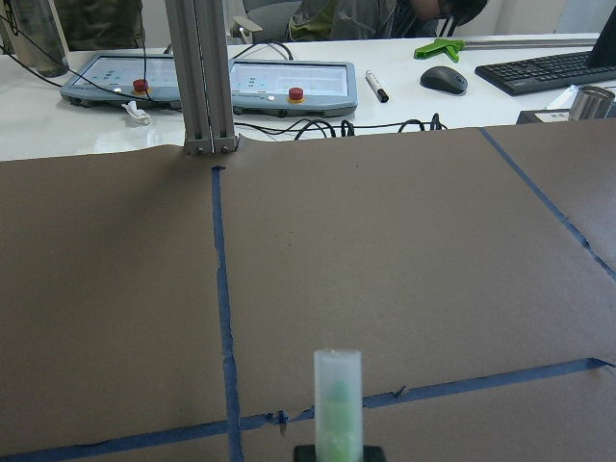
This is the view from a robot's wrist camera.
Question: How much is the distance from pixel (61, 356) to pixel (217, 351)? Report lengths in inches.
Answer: 5.0

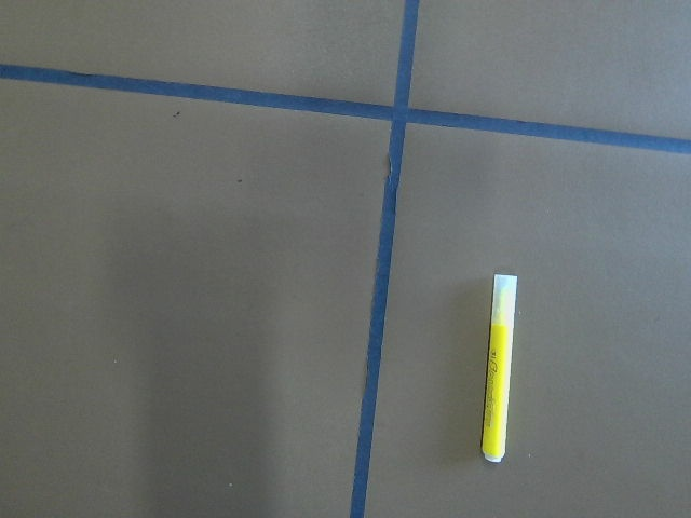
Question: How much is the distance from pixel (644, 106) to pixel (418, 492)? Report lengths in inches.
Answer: 13.0

